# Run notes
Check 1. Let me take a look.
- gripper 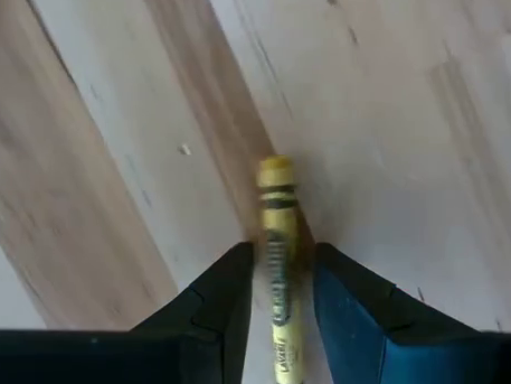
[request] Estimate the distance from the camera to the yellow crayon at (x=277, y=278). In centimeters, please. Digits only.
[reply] 10.0
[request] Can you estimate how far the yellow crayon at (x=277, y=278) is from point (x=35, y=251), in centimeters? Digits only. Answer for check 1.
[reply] 7.2
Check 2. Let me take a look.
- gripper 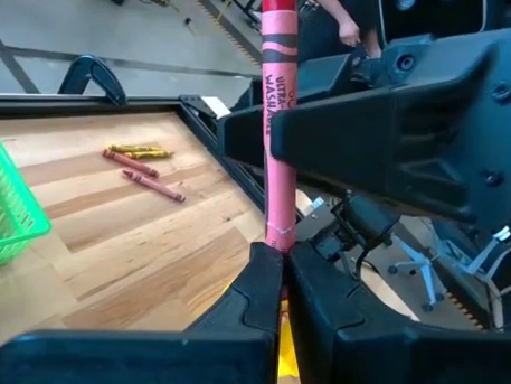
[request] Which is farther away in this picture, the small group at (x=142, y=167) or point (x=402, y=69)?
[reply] small group at (x=142, y=167)
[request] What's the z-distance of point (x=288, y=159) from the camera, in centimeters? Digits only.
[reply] 8.8
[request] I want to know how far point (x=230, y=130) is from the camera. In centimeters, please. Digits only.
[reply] 10.9
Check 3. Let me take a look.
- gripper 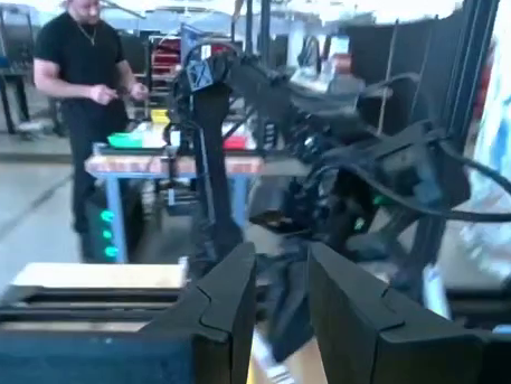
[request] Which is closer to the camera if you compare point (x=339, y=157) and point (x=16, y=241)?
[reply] point (x=339, y=157)
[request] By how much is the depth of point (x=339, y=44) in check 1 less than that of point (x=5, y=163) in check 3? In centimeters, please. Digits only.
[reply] 434.1
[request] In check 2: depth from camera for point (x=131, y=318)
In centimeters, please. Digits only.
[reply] 34.6
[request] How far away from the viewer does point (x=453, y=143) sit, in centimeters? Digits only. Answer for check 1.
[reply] 10.2
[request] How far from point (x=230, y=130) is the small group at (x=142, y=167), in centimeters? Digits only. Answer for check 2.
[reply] 41.6
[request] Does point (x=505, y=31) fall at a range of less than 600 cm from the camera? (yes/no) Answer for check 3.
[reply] Yes.
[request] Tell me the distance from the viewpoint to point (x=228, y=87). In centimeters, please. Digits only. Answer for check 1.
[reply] 9.9
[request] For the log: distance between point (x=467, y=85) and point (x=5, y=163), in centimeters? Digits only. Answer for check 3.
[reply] 519.6
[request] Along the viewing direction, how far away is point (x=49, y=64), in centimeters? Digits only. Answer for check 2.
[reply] 198.4
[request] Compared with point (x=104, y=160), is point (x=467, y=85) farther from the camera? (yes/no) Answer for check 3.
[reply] No.
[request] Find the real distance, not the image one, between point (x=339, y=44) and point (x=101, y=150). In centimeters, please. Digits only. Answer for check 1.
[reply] 7.1
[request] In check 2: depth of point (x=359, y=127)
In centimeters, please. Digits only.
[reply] 9.4
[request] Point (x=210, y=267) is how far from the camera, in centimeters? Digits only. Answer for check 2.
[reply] 45.9
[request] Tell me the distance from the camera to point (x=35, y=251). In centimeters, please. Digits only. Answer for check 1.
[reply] 10.5
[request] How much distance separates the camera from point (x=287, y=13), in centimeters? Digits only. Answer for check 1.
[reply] 9.6
